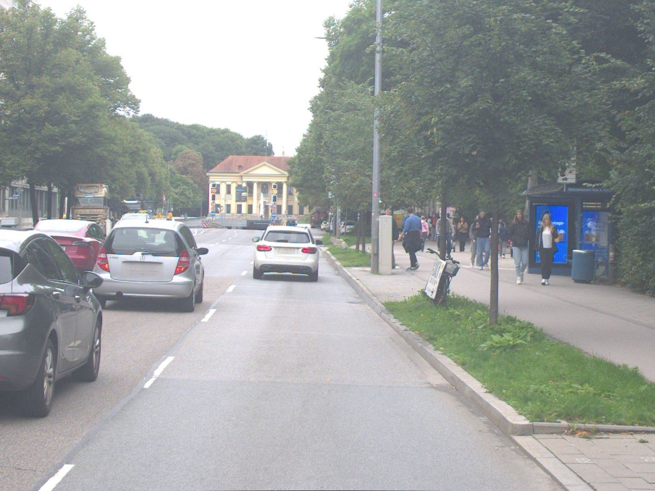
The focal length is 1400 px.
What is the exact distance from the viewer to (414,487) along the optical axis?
8.53m

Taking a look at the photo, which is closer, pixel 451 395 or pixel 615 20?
pixel 451 395

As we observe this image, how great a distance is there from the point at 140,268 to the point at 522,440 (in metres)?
13.5

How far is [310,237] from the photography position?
37.1m

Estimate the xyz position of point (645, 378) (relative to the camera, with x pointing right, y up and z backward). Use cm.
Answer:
(304, -126, -1341)

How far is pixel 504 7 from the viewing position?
60.9ft

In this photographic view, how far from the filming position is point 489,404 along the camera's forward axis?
12360 mm

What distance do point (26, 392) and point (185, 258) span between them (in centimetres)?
1343

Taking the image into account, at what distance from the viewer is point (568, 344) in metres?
17.1

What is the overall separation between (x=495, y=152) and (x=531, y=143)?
58.3 inches

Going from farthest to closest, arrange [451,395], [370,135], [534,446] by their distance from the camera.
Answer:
[370,135] > [451,395] > [534,446]

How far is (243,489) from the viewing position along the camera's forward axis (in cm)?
822

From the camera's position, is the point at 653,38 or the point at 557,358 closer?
the point at 557,358

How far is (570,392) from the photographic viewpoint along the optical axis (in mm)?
12765

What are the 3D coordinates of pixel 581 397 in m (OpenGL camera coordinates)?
(2.21, -1.31, -12.21)

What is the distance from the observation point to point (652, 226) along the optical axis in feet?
98.8

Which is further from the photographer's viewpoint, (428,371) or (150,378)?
(428,371)

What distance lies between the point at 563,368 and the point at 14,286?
7020mm

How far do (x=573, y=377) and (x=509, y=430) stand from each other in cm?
341

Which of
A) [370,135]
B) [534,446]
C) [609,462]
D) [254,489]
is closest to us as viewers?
[254,489]

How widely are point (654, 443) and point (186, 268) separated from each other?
13953 millimetres

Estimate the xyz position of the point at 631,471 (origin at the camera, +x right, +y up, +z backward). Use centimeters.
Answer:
(196, -145, -906)

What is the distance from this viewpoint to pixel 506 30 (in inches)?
719
